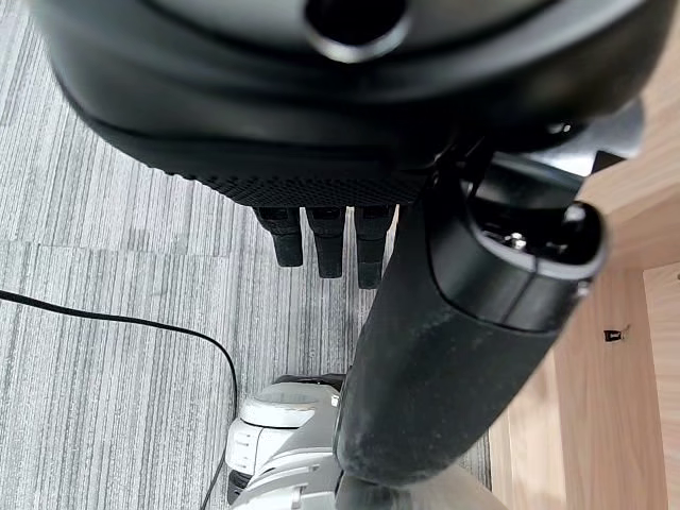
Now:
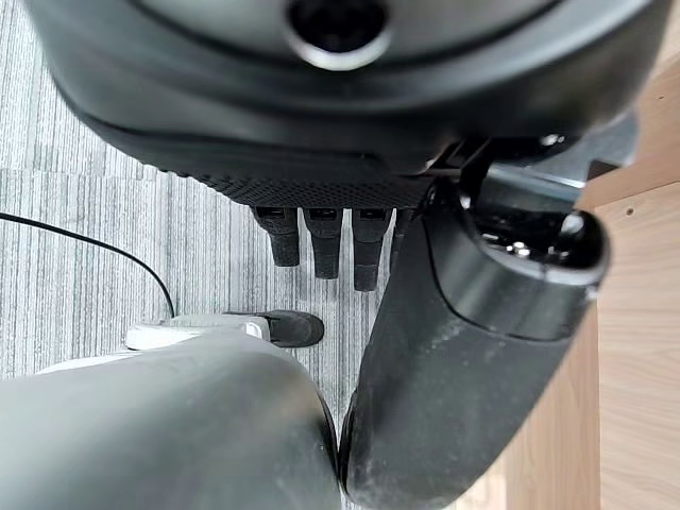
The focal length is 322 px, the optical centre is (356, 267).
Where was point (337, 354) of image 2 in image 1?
hidden
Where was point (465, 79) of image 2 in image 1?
moved
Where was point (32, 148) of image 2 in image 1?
[127, 231]
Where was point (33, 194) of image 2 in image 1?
[125, 271]
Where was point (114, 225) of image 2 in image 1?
[192, 297]
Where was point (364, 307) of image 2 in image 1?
hidden
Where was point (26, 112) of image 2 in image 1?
[123, 201]
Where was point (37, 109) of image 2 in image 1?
[134, 199]
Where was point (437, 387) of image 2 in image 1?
moved
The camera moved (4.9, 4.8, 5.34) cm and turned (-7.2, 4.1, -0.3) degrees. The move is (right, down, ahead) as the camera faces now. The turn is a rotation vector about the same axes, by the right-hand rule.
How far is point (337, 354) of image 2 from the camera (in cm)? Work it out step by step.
In image 1: hidden, so can't triangulate
Depth by eye ≈ 60.5 cm
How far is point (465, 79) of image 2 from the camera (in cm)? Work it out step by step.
In image 1: it moved, so can't triangulate
Depth by eye ≈ 4.4 cm
